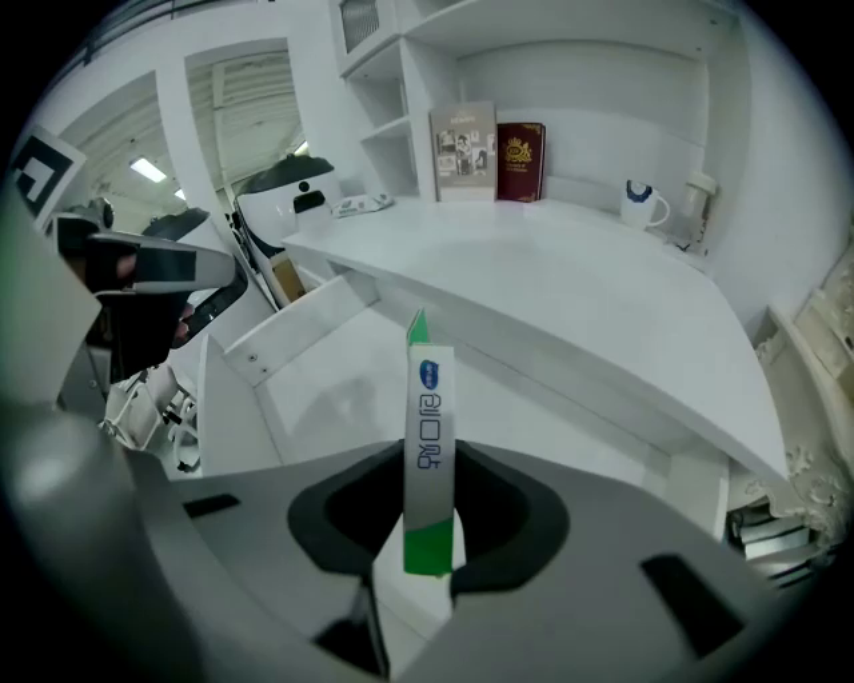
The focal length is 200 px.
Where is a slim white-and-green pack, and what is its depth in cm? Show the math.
Position in the image: (429, 439)
Opposite edges: (404, 441), (454, 442)
Size in pixels = √((454 − 404)² + (442 − 441)²) = 50 px
Actual size ≈ 2.5 cm
Depth = focal length × actual size / size in pixels = 200 × 2.5 / 50 = 10.0 cm
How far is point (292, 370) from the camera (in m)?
0.296
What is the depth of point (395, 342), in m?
0.317
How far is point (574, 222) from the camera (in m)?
0.313
